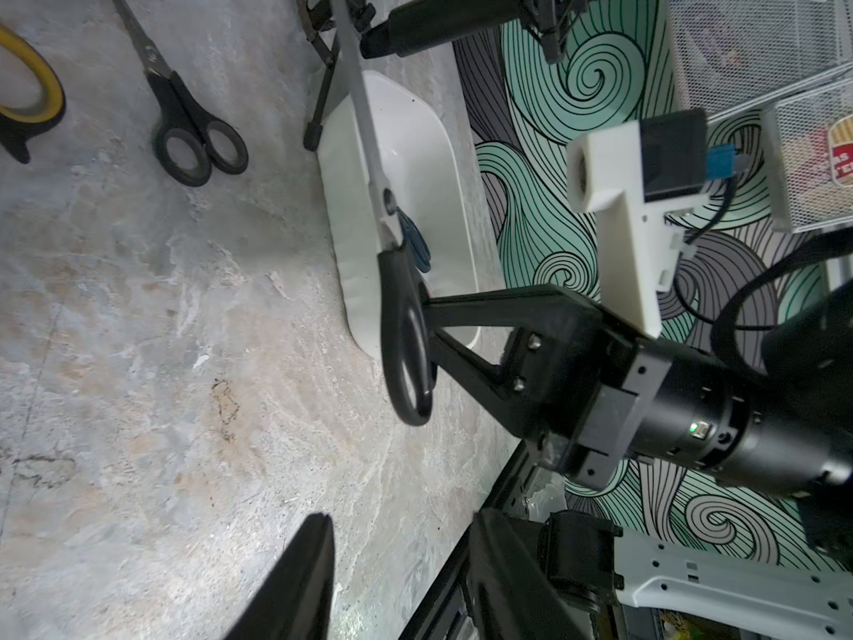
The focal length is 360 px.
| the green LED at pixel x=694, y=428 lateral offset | Right: 0.13 m. |
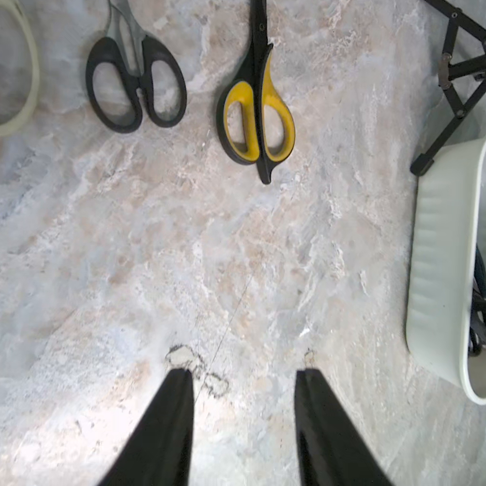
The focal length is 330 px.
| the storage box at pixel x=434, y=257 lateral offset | Right: 0.19 m. |
